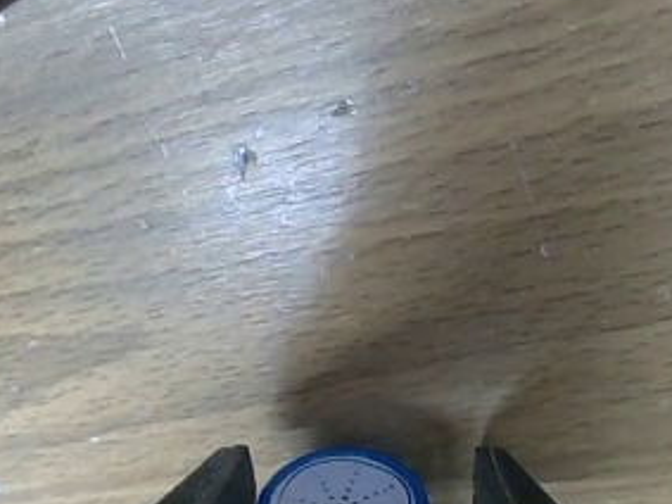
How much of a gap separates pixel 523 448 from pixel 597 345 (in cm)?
2.4

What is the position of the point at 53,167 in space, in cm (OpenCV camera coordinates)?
(-4.2, -1.2, 14.4)

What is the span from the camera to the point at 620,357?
130 mm

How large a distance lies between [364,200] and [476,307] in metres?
0.022

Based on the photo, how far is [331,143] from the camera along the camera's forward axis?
0.127 metres

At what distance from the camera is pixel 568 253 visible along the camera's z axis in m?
0.125

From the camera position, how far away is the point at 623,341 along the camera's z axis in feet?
0.422

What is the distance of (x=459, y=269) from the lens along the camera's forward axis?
0.131 m

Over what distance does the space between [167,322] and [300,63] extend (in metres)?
0.052

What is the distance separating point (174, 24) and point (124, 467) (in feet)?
0.292

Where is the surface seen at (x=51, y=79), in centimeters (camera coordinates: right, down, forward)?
(-4.0, -2.4, 13.6)

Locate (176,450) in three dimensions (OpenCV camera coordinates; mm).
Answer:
(-29, 36, 170)

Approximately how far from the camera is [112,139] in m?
0.138

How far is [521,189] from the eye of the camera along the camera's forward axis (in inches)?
4.79

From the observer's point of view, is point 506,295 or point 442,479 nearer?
point 506,295

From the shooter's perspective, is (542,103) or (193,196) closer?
(542,103)

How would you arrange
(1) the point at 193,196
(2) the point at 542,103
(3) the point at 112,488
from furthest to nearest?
(3) the point at 112,488 > (1) the point at 193,196 > (2) the point at 542,103

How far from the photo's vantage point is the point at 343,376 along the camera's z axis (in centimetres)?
14.8

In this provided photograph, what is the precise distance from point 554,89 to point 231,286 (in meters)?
0.059

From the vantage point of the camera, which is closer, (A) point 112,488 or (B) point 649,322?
(B) point 649,322

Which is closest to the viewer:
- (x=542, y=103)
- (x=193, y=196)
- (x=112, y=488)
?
(x=542, y=103)

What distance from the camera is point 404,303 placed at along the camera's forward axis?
0.450ft
